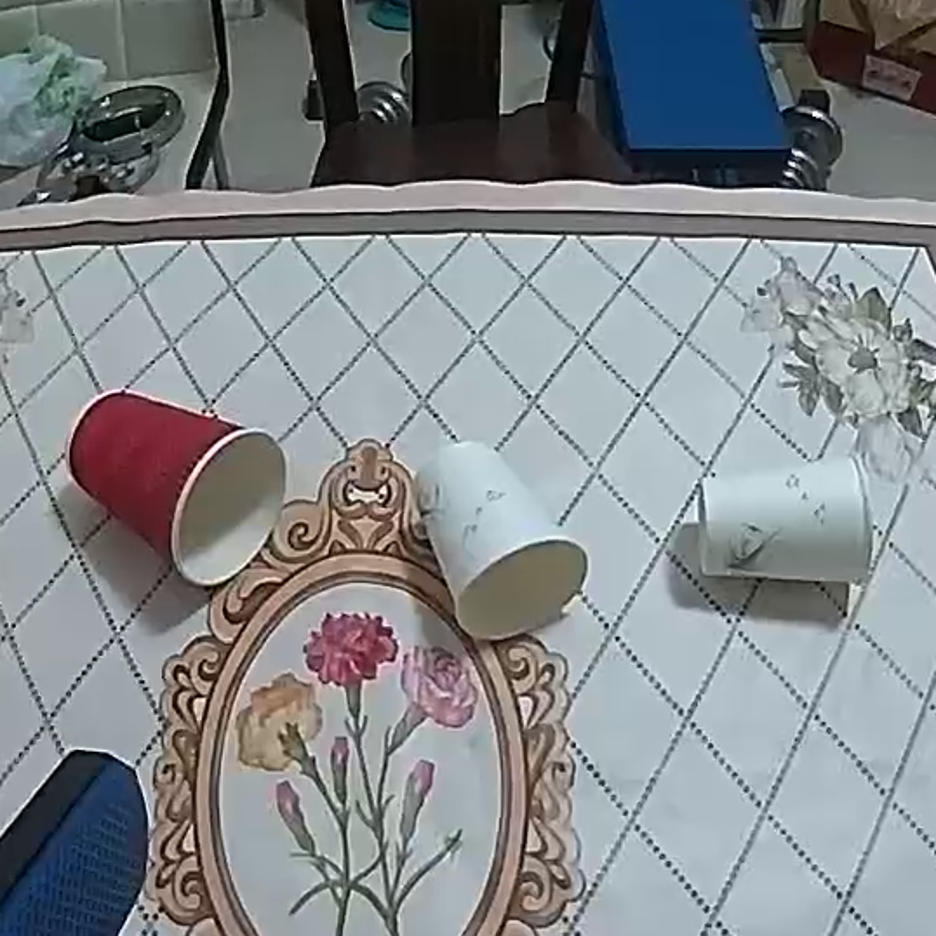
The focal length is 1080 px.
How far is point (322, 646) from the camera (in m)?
0.56
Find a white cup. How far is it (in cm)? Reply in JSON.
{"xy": [508, 564], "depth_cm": 52.9}
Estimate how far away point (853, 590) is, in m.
0.61
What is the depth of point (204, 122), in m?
1.32
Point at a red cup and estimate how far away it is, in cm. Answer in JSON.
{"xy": [199, 486], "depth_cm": 54.6}
